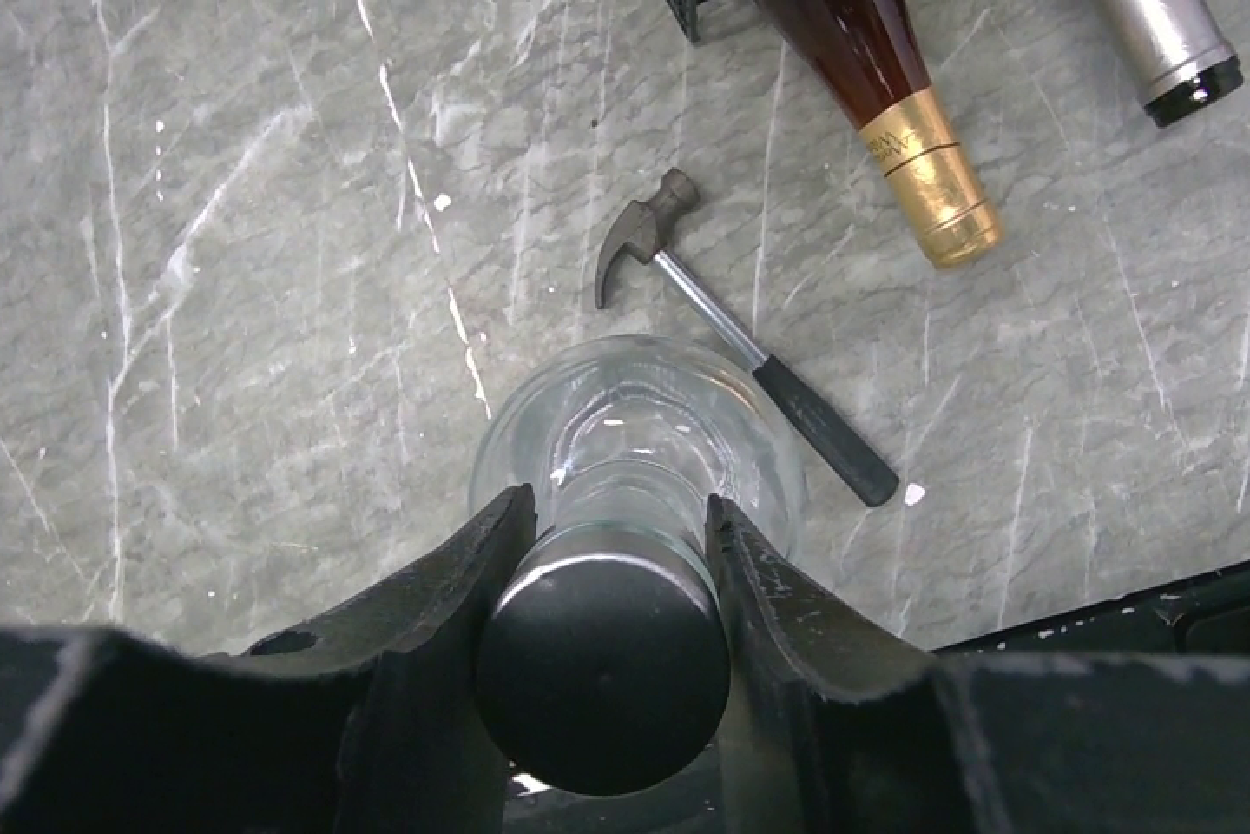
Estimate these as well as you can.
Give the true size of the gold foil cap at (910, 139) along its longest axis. 62 millimeters
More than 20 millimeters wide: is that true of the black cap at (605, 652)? yes
